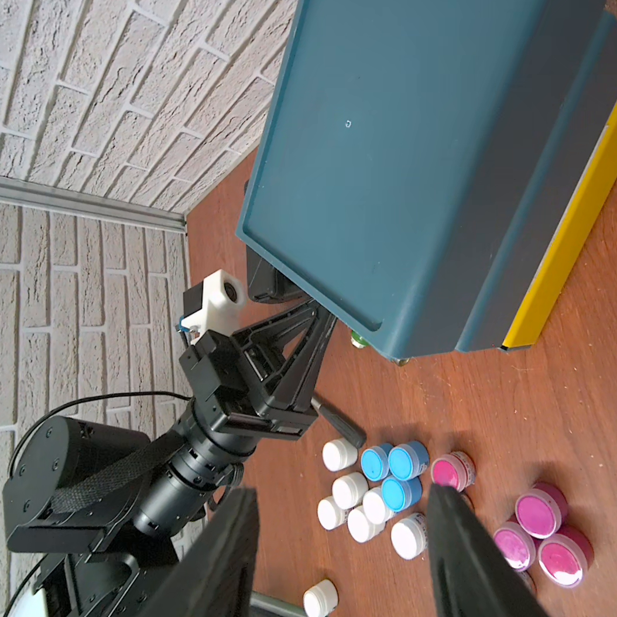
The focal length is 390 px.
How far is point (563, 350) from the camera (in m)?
0.350
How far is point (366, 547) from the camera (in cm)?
49.5
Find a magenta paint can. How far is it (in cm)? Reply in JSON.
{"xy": [451, 470], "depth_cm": 38.8}
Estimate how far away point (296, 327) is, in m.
0.313
